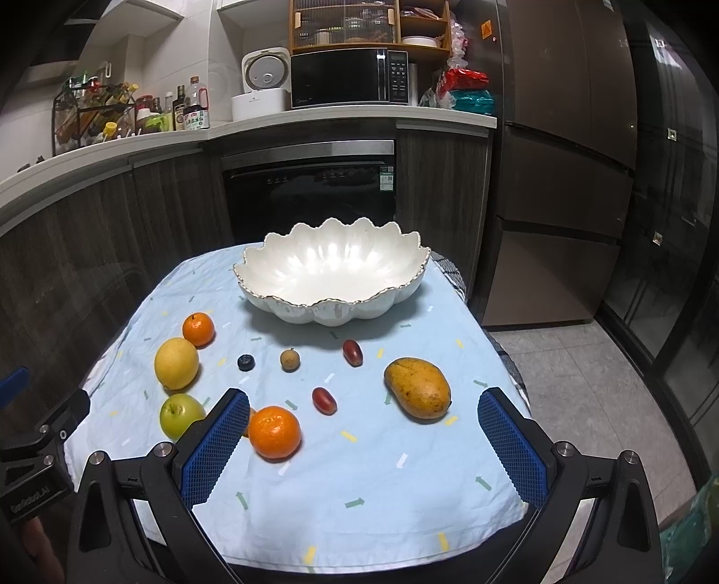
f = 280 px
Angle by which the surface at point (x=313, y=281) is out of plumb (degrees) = 88
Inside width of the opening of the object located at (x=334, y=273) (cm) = 27
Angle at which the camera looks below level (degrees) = 31
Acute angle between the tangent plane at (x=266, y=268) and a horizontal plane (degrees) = 50
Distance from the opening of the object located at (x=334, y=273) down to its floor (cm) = 6
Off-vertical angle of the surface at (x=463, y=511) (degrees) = 90
